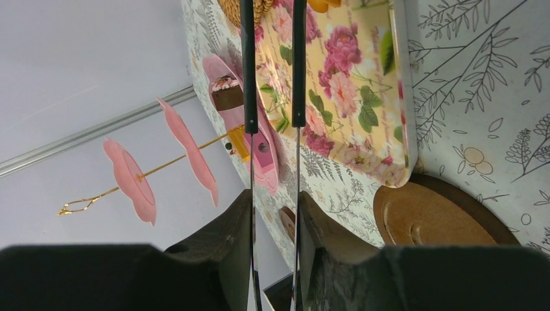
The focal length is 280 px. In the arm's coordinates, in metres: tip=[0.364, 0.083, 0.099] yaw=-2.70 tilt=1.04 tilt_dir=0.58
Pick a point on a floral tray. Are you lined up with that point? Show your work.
Floral tray: pixel (358, 131)
Where the gripper would land, going straight down: (401, 124)
Error right in the picture: about -0.028 m
Error up in the picture: about -0.036 m
Picture right, in the arm's axes = (cos(yaw), sin(yaw)) = (cos(-2.70), sin(-2.70)) = (-0.904, -0.427)
Picture up, in the arm's axes = (-sin(yaw), cos(yaw)) = (0.427, -0.904)
Move = error right * picture right + error up * picture up = -0.028 * (-0.904, -0.427) + (-0.036) * (0.427, -0.904) = (0.010, 0.044) m
Target = tip + move = (0.364, 0.083) + (0.010, 0.044) = (0.374, 0.127) m
Distance to move = sqrt(0.010^2 + 0.044^2) = 0.045 m
Lined up (within 0.02 m)? 0.045 >= 0.02, so no
